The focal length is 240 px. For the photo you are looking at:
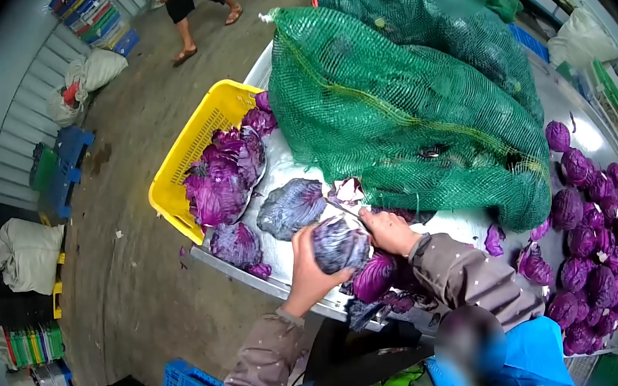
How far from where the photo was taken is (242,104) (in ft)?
3.336

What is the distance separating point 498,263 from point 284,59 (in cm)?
42.3

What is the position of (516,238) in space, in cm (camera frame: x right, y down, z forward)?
(52.4, 10.2, 41.6)

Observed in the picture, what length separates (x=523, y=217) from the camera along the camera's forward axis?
0.333m

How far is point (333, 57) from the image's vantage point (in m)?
0.294

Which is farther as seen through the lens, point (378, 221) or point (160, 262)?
point (160, 262)

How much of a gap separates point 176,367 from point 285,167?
5.017 ft

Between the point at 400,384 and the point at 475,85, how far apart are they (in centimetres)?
53.6

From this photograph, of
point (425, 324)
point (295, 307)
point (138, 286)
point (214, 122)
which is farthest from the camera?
point (138, 286)

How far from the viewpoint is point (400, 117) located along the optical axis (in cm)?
34.9

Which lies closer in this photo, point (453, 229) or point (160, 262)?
point (453, 229)

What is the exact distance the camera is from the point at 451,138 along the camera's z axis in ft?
1.363

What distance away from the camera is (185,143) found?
0.864 metres

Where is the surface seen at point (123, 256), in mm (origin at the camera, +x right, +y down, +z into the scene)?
(-1423, 455, 1351)

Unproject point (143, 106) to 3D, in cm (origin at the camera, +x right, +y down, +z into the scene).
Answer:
(-147.2, -81.2, 163.9)

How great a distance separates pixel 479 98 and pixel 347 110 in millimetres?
292

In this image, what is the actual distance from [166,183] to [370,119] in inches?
33.52

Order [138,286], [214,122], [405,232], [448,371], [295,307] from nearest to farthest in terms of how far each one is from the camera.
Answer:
[448,371] → [295,307] → [405,232] → [214,122] → [138,286]

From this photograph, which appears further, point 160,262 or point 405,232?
point 160,262

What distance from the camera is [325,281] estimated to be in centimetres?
34.5

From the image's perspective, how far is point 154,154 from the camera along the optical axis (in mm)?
1520

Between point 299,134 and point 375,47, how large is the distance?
209 mm

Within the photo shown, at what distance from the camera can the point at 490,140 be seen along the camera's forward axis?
379 millimetres
